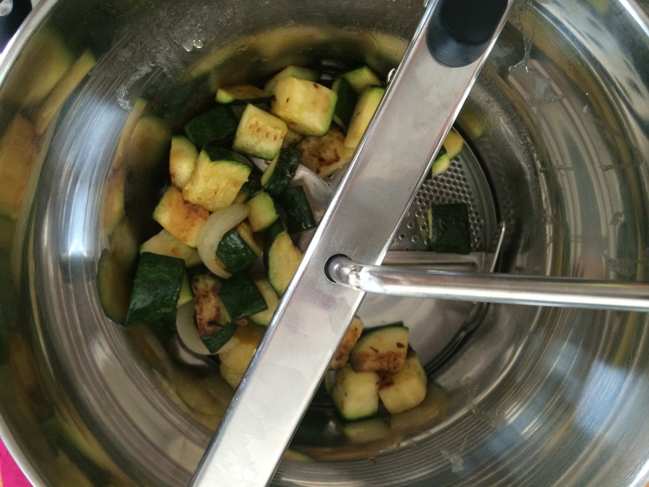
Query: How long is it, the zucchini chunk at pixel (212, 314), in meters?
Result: Approximately 0.030 meters
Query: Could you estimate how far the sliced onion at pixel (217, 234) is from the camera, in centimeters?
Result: Approximately 26.3 centimeters
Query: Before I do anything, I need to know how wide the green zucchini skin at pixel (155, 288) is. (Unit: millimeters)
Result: Approximately 17 millimeters
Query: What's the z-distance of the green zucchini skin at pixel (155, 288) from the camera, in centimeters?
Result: Approximately 25.4 centimeters
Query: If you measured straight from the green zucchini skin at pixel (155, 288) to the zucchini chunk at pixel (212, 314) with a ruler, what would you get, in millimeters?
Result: Approximately 26 millimeters
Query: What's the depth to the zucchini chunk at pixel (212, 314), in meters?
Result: Approximately 0.269 meters
